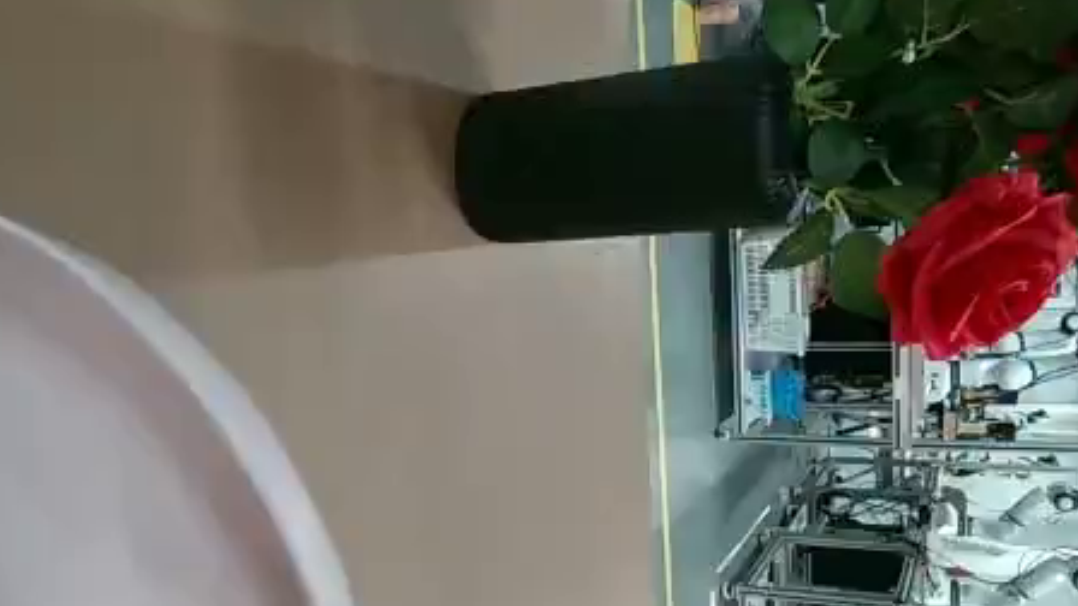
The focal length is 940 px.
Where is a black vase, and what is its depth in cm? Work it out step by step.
Pixel: (679, 147)
Opposite edges: (455, 169), (790, 138)
Size in the image = √((790 - 455)² + (169 - 138)²) = 336 px
Physical size ≈ 19.5 cm
Distance from the camera = focal length × physical size / size in the image = 940 × 19.5 / 336 = 54.6 cm
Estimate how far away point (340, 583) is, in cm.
14.2
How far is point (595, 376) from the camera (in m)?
0.759
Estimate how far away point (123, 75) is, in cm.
35.0
